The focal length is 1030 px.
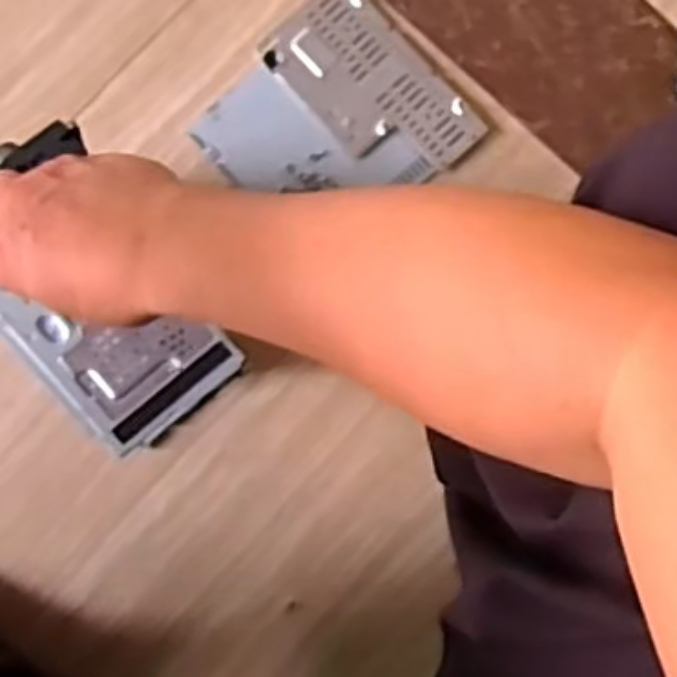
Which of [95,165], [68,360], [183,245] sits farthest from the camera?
[68,360]

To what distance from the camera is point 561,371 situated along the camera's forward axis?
1.017 feet

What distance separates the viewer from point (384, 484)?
0.820m

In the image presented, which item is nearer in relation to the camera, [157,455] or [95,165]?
[95,165]

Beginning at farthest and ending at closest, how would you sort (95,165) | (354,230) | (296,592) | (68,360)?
(296,592)
(68,360)
(95,165)
(354,230)

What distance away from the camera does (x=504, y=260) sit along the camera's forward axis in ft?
1.091

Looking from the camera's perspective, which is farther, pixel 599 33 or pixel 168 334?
pixel 599 33

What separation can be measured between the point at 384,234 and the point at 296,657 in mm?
506

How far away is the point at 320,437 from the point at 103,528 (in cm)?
17.8

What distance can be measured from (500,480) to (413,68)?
48.9 centimetres

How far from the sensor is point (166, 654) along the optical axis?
764 mm

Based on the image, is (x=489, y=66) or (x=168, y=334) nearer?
(x=168, y=334)

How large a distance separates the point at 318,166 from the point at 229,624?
36.2cm

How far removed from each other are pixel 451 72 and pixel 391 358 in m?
0.538

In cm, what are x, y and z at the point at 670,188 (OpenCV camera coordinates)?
(12.1, -5.5, 37.3)

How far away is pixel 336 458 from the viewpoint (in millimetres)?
810

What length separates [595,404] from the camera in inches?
11.99

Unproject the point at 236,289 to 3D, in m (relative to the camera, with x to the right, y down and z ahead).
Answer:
(-0.041, -0.020, 0.415)

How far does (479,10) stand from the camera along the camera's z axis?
0.855 meters

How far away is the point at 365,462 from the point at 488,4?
391mm

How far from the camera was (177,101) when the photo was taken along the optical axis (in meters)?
0.840

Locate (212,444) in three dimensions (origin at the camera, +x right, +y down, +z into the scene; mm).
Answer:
(-96, 81, 789)

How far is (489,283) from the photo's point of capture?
1.085ft
